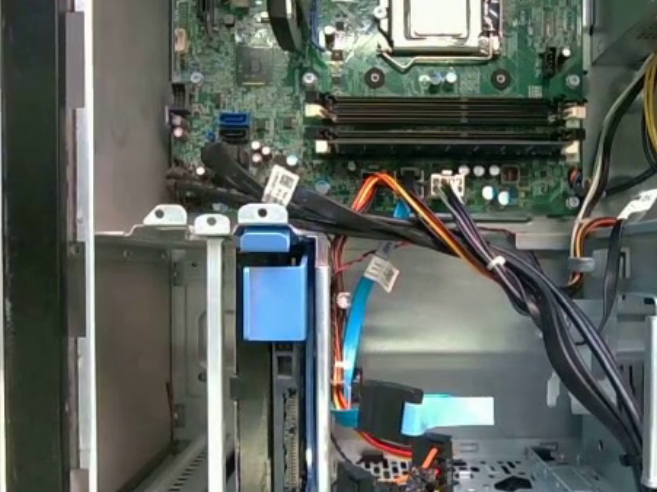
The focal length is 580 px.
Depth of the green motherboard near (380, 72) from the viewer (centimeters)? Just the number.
34.6
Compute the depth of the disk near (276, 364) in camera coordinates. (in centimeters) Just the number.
20.7
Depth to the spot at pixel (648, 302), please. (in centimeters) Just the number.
25.6
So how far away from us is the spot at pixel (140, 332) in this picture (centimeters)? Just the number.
30.2
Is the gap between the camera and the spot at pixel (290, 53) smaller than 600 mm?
Yes.
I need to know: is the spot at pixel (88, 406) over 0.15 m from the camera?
Yes.
